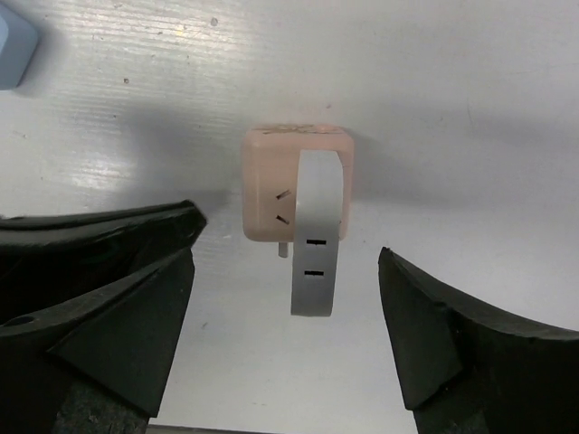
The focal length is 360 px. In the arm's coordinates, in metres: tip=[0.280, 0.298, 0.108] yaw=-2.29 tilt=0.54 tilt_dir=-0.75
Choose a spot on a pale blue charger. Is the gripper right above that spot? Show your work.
Pale blue charger: pixel (19, 36)
Where the gripper would land: (286, 225)
Error right in the image ~ -0.141 m
Error up in the image ~ 0.096 m
Image right, in the arm's axes = (cos(yaw), sin(yaw)) = (cos(-2.29), sin(-2.29)) = (-0.659, -0.752)
Image up, in the arm's axes = (-sin(yaw), cos(yaw)) = (0.752, -0.659)
Move = error right * image right + error up * image up = -0.141 * (-0.659, -0.752) + 0.096 * (0.752, -0.659) = (0.165, 0.043) m
New position = tip + move = (0.280, 0.298) + (0.165, 0.043) = (0.445, 0.341) m
Length of the move = sqrt(0.165**2 + 0.043**2) = 0.171 m
Lined up (within 0.02 m)? 0.171 >= 0.02, so no
